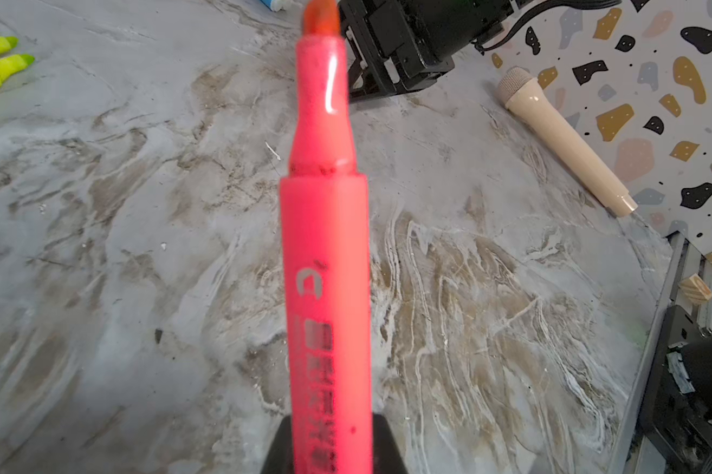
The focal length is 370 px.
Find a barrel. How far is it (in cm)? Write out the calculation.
Location: (327, 285)
Endpoints: (283, 267), (370, 265)
Span in pixels = √((370 - 283)² + (267 - 265)²) = 87 px
Physical span ≈ 1.5 cm
Distance = focal length · physical span / span in pixels = 370 · 1.5 / 87 = 6.4 cm
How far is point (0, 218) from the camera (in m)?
0.176
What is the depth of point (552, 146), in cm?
49.9
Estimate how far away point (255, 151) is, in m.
0.271
